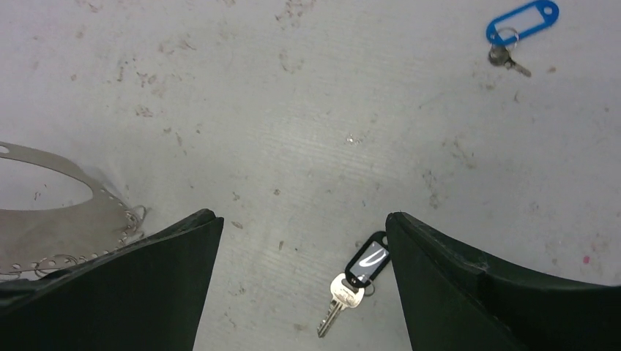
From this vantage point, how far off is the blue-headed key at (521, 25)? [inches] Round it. about 9 in
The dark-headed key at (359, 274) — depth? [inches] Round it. about 9 in
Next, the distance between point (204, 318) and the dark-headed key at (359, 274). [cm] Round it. about 14 cm
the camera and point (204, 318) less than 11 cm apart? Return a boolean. false
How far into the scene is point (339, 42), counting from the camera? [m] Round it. about 0.26 m
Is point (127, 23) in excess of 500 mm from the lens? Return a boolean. false
